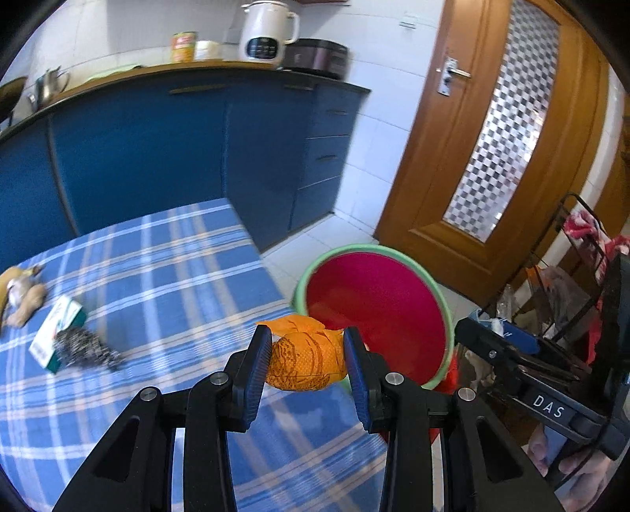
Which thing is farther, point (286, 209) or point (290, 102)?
point (286, 209)

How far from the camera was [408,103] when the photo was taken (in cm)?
87.5

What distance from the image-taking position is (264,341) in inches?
4.17

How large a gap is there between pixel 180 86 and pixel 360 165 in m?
1.013

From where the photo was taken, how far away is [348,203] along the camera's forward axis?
138.0cm

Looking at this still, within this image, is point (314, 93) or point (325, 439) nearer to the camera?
point (325, 439)

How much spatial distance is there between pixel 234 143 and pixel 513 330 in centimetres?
76.5

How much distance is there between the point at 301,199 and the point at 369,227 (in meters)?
0.486

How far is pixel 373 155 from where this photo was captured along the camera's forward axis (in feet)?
3.717

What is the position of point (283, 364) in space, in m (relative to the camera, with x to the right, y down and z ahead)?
(-0.013, 0.047, 0.112)

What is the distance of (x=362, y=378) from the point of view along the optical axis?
8.0cm

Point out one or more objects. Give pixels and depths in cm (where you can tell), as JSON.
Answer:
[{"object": "blue-and-white plaid tabletop", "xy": [157, 275], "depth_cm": 25.5}, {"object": "ginger root", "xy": [23, 303]}, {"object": "yellow-labelled tin can", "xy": [184, 46]}, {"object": "crumpled orange mesh wrapper", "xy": [305, 362]}, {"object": "white-and-green carton", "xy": [49, 332]}]

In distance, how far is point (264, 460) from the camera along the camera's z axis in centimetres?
14.6

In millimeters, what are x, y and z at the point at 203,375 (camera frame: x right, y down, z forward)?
(-95, 96, 188)

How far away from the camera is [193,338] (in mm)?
212

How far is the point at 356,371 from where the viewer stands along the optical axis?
8.6cm

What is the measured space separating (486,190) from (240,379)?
45.32 inches

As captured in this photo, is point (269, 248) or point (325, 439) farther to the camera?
point (269, 248)
